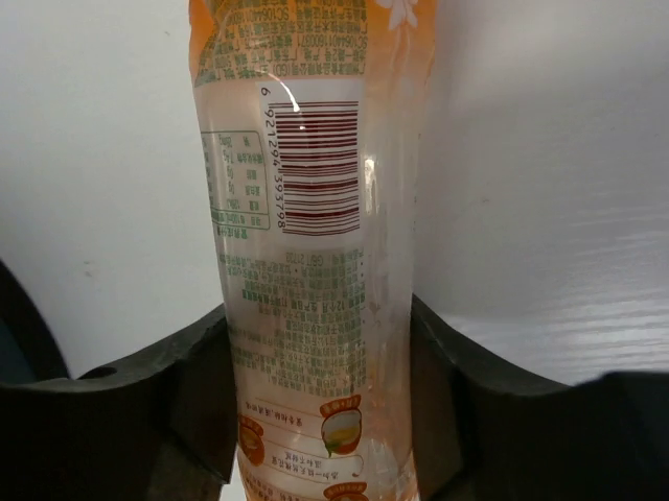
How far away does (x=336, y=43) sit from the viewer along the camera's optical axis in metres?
0.083

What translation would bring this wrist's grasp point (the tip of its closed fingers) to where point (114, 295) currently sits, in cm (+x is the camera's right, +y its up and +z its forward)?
(-10.0, -0.3, 3.8)

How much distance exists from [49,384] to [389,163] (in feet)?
0.251

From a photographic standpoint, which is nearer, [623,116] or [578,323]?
[623,116]

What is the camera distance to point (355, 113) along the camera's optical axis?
0.088 metres

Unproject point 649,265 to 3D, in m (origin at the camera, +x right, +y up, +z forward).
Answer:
(0.091, -0.005, 0.121)

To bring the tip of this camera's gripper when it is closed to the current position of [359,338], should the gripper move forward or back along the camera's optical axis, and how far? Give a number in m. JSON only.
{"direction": "back", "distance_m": 0.050}

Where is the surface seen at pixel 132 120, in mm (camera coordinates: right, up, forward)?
(-80, 48, 155)

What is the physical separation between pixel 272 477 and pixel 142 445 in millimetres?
54

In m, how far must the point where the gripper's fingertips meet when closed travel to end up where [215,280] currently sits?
0.050

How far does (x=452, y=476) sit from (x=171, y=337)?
6.9 cm

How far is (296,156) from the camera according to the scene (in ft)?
0.285

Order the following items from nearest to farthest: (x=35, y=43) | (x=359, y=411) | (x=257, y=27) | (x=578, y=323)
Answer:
(x=257, y=27) < (x=359, y=411) < (x=578, y=323) < (x=35, y=43)

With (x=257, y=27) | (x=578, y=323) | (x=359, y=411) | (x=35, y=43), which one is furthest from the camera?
(x=35, y=43)

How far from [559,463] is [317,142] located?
69 mm

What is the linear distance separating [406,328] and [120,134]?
13.1 cm

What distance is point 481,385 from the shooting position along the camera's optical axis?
0.064 m

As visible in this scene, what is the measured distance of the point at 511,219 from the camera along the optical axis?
0.128 metres

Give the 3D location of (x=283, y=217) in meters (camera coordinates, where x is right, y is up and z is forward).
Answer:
(-0.013, 0.007, 0.091)

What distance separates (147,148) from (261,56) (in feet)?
0.308

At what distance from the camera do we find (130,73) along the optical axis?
0.487ft

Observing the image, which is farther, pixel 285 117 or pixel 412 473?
pixel 412 473

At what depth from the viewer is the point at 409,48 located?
9.3cm

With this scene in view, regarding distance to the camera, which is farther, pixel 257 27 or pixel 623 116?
pixel 623 116

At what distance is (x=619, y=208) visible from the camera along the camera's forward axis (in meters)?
0.118

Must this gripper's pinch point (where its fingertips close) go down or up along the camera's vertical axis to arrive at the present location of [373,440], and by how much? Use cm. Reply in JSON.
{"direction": "down", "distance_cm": 3.1}

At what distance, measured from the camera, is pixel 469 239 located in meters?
0.133
